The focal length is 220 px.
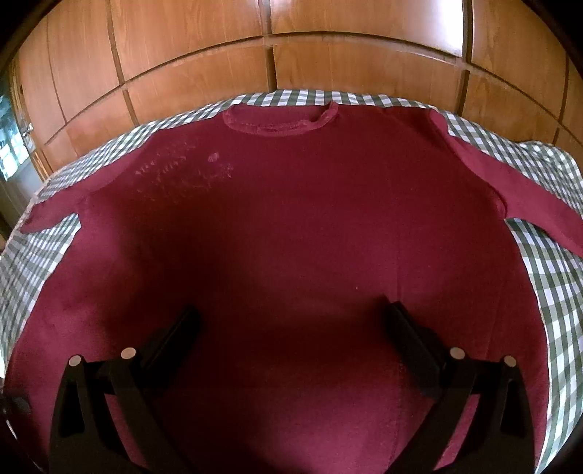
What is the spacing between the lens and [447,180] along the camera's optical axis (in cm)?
14.1

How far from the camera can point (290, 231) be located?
0.135 metres

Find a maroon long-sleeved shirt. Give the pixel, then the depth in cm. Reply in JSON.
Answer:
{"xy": [292, 226], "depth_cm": 13.7}

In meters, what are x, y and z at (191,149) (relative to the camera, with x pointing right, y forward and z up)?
(-0.106, 0.214, 0.099)

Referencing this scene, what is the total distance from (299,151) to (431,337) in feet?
0.563

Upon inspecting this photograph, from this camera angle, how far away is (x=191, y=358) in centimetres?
9.5

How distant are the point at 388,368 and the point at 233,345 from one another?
0.075 m

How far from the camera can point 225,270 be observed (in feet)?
0.415

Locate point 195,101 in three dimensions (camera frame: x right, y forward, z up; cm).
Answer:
(-21.4, 40.8, 31.9)

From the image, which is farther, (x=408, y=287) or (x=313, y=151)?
(x=313, y=151)

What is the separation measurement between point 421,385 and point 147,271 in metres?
0.167

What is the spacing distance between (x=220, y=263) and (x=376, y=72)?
17.36 inches

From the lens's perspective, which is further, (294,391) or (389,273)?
(389,273)

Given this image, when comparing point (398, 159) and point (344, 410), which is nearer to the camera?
point (344, 410)

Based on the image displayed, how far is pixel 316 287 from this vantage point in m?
0.113

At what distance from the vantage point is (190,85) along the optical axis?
37.7 cm

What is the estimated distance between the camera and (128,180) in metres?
0.208

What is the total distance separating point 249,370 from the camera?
9.0 cm
